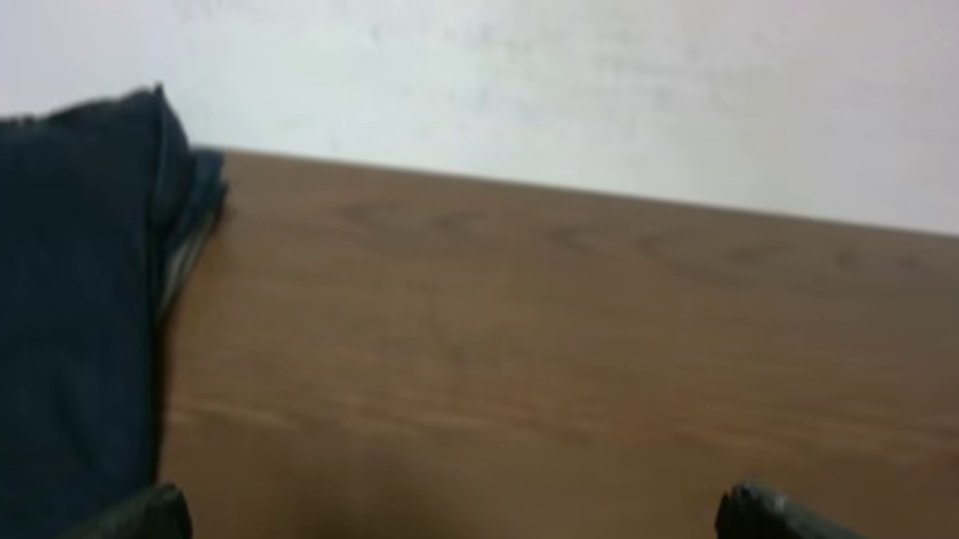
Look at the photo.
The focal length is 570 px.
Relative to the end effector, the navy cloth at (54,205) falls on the left.
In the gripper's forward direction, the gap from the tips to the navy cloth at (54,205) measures 28.1 cm.
